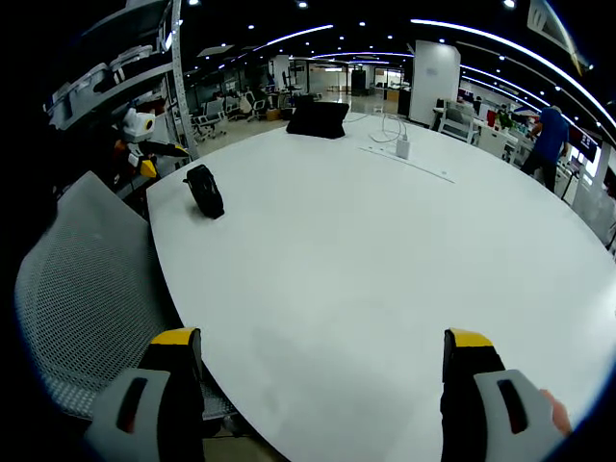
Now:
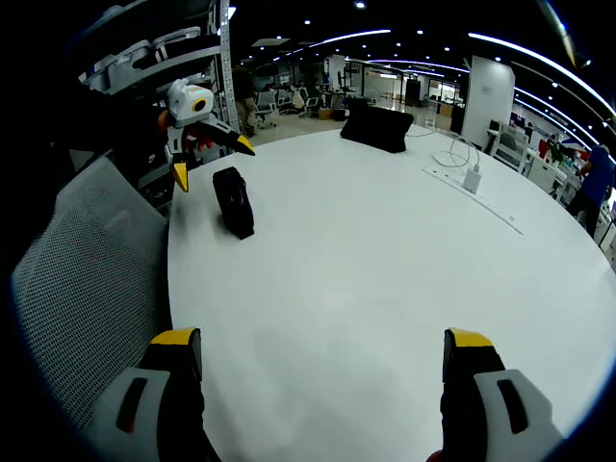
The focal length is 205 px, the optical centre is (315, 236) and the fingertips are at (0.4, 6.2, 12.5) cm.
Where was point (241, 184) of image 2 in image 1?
[210, 177]
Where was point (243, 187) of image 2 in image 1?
[213, 179]
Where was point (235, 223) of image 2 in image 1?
[209, 209]
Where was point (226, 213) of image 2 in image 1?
[200, 202]
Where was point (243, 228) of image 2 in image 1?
[216, 211]
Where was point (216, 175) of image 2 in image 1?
[188, 173]
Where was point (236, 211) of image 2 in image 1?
[209, 199]
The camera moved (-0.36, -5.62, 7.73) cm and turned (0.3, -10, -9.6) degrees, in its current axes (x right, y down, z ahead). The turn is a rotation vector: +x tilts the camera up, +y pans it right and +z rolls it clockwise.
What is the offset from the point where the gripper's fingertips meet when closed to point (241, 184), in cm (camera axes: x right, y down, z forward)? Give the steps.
Same point in image 1: (210, 177)
Lens distortion: too large to triangulate
Estimated depth ≈ 27.4 cm
Right of the camera ≈ -10.7 cm
Down from the camera ≈ -7.5 cm
Offset = (right, down, depth) - fingertips = (-10.7, -7.5, 27.4) - (0.4, 6.2, 12.5) = (-11.1, -13.7, 14.9) cm
Would closing now pinch that exact spot? no
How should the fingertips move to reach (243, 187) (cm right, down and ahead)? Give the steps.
Same point in image 1: (213, 179)
Lens distortion: too large to triangulate
Estimated depth ≈ 28.0 cm
Right of the camera ≈ -10.5 cm
Down from the camera ≈ -7.2 cm
Offset = (right, down, depth) - fingertips = (-10.5, -7.2, 28.0) - (0.4, 6.2, 12.5) = (-10.9, -13.4, 15.5) cm
Would closing now pinch that exact spot? no
